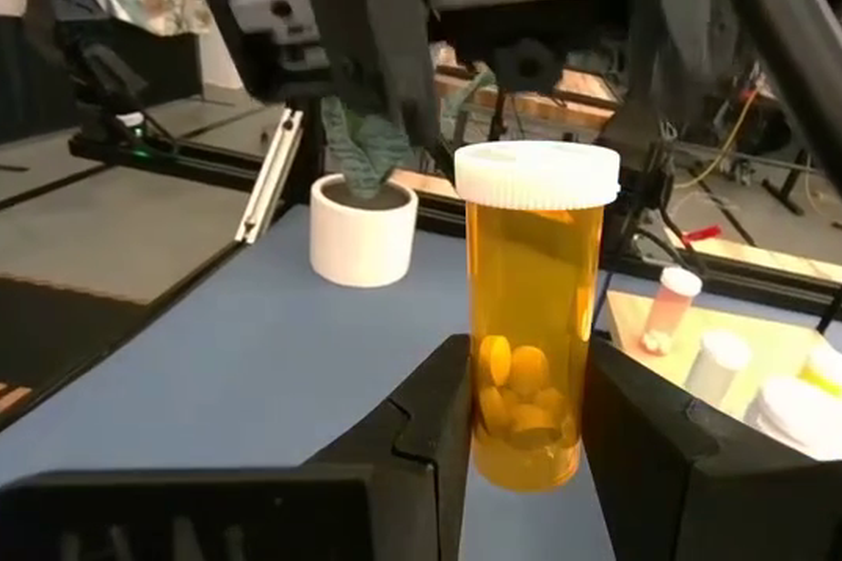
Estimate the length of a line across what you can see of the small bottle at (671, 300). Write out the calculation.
Actual span ≈ 6.3 cm
Edge pixels: (647, 349), (686, 271)
Span in the image = √((686 - 647)² + (349 - 271)²) = 87 px
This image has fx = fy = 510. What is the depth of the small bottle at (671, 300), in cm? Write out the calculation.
Depth = focal length · actual span / span in the image = 510 · 6.3 / 87 = 36.9 cm
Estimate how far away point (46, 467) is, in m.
0.259
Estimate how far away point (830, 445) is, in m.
0.198
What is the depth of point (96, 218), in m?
2.069
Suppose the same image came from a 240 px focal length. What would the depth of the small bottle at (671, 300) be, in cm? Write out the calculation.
Depth = focal length · actual span / span in the image = 240 · 6.3 / 87 = 17.4 cm
